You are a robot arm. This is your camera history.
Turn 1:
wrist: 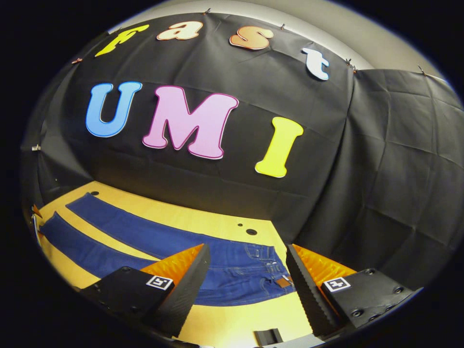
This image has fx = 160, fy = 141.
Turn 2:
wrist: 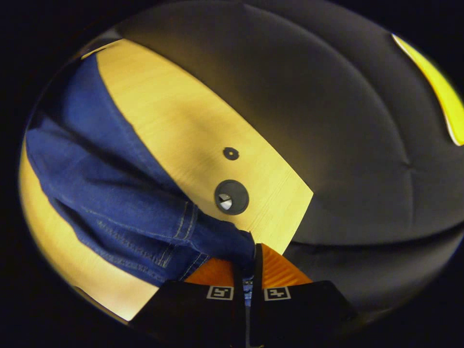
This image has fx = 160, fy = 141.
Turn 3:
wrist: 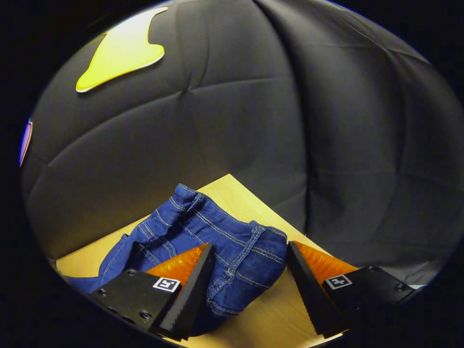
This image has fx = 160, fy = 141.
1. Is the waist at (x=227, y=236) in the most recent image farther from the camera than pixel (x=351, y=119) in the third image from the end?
no
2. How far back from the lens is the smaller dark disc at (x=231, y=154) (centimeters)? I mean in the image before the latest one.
27.4 centimeters
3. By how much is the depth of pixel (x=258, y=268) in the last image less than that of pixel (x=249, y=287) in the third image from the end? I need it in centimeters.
22.7 centimeters
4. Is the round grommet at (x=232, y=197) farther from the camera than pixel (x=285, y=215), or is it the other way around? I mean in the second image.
pixel (x=285, y=215)
